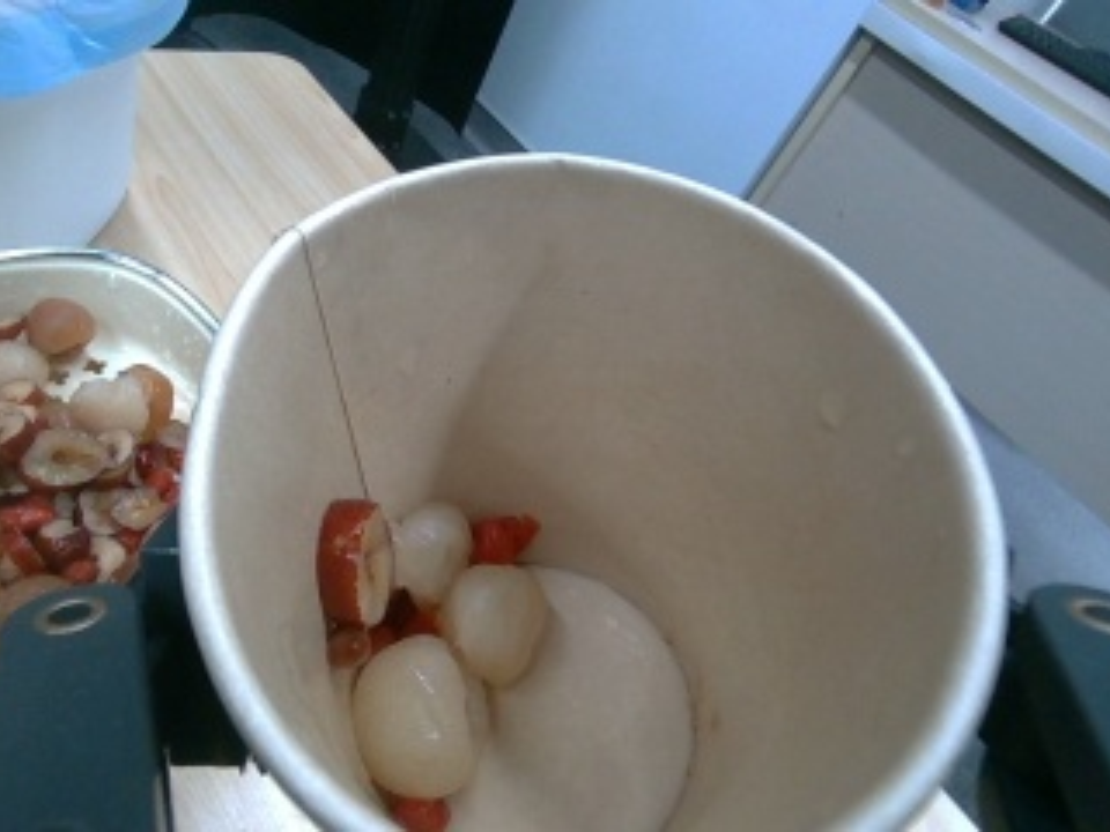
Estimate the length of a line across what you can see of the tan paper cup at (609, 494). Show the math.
Actual span ~ 7.6 cm
Edge pixels: (185, 494), (993, 494)
Apparent span = 993 - 185 = 808 px
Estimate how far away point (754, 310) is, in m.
0.10
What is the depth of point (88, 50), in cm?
30.9
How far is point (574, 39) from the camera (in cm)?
165.2
